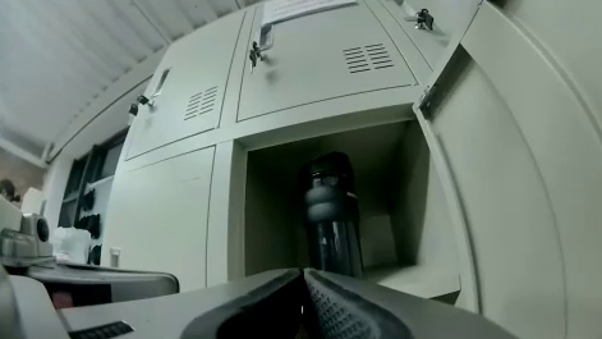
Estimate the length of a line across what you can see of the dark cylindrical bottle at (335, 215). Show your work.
Actual size ≈ 7.8 cm
Opposite edges: (305, 218), (358, 213)
Apparent size = sqrt((358 - 305)^2 + (218 - 213)^2) = 53 px
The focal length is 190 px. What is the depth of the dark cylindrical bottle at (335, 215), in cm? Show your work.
Depth = focal length * actual size / apparent size = 190 * 7.8 / 53 = 28.0 cm
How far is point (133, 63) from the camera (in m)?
1.517
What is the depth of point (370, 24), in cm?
29.7
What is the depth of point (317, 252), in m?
0.258
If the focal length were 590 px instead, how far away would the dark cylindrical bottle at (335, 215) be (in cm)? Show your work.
Depth = focal length * actual size / apparent size = 590 * 7.8 / 53 = 86.8 cm
